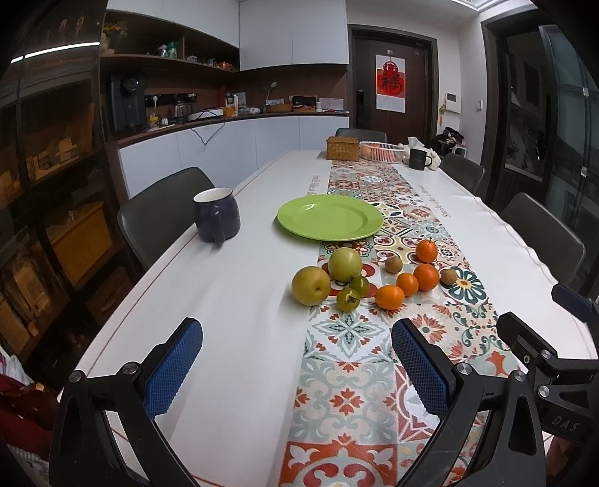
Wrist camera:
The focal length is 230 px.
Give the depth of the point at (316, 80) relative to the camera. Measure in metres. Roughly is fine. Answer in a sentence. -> In camera coordinates, the point at (316, 80) has a depth of 1.8 m.
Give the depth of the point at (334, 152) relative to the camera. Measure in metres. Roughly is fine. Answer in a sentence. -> In camera coordinates, the point at (334, 152) has a depth of 1.0 m.
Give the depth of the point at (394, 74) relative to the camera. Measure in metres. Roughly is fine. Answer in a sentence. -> In camera coordinates, the point at (394, 74) has a depth of 1.7 m.
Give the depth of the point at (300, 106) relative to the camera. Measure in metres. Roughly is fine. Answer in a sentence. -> In camera coordinates, the point at (300, 106) has a depth of 1.9 m.
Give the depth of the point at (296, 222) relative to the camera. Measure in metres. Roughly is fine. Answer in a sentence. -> In camera coordinates, the point at (296, 222) has a depth of 0.5 m.
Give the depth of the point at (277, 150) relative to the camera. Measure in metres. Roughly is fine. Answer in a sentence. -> In camera coordinates, the point at (277, 150) has a depth of 2.1 m.
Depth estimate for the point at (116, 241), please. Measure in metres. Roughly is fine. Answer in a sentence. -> The camera is separated from the point at (116, 241) by 0.9 m.
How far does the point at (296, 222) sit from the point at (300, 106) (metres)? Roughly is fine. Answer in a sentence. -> distance from the point at (300, 106) to the point at (296, 222) is roughly 2.0 m
